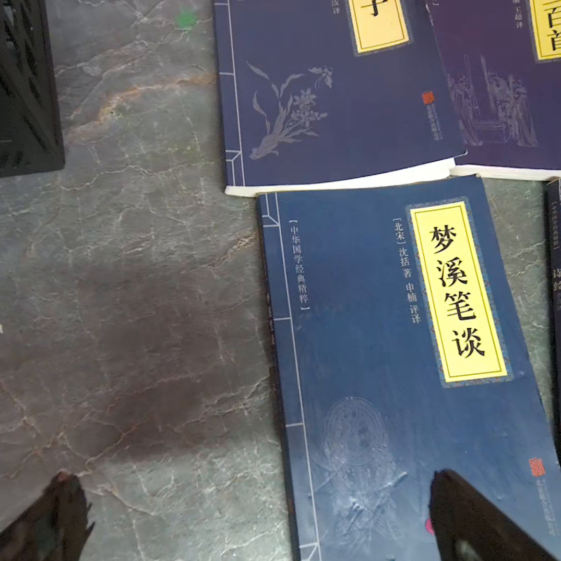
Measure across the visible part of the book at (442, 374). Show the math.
Real size: about 13.5 cm
Opposite edges: (280, 395), (530, 363)
Size in pixels = sqrt((530 - 280)^2 + (395 - 363)^2) = 252 px
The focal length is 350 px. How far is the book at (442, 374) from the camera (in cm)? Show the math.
Depth = focal length * real size / size in pixels = 350 * 13.5 / 252 = 18.8 cm
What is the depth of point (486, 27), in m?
0.251
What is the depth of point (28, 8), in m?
0.180
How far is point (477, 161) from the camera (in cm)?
22.7
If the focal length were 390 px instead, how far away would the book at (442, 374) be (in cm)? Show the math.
Depth = focal length * real size / size in pixels = 390 * 13.5 / 252 = 20.9 cm
